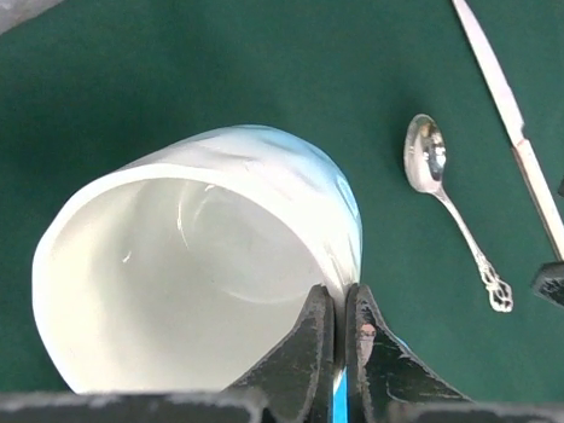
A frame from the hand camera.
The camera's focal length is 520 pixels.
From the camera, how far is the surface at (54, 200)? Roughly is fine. 23 cm
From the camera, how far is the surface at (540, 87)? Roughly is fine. 36 cm
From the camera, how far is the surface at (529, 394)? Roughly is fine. 37 cm
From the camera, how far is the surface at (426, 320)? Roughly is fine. 32 cm
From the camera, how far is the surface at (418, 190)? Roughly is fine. 31 cm
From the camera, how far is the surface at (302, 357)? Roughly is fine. 9 cm
